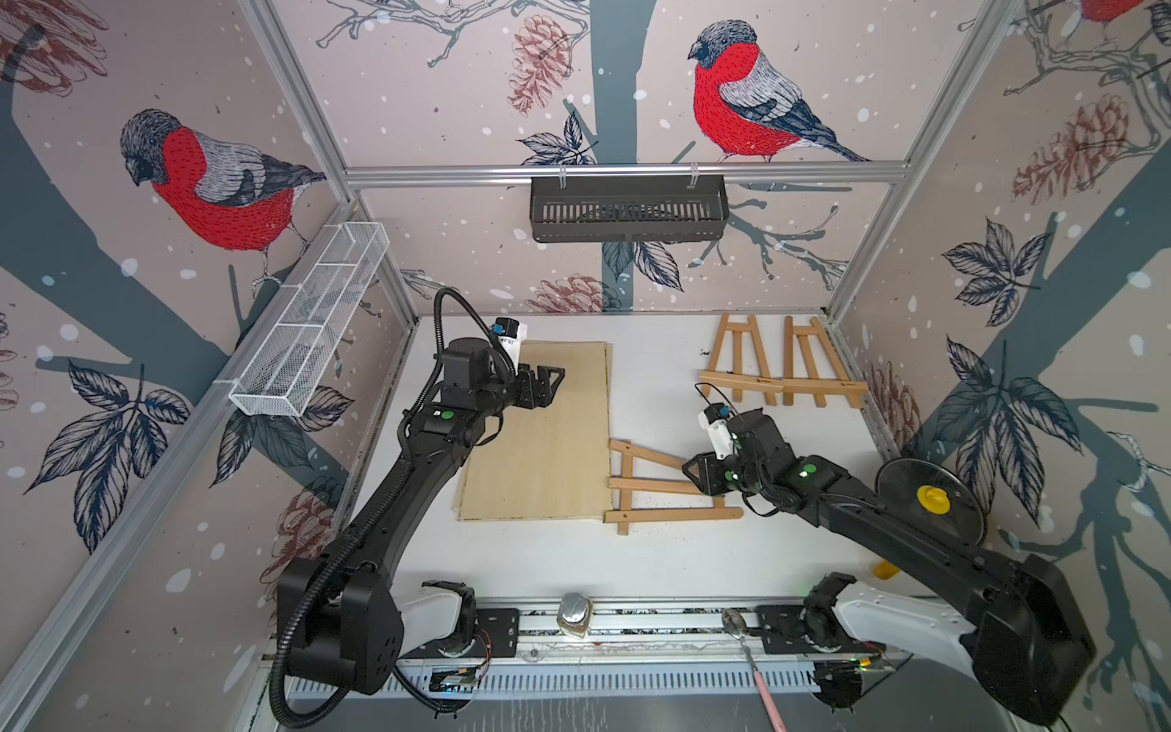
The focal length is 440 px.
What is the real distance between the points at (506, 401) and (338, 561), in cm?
31.9
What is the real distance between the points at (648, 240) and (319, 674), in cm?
98.7
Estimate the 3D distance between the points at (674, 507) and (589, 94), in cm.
82.8
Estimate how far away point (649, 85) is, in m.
0.849
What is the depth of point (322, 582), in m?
0.394
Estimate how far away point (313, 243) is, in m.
0.866
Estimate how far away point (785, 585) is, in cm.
80.1
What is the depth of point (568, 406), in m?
1.025
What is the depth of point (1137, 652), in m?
0.556
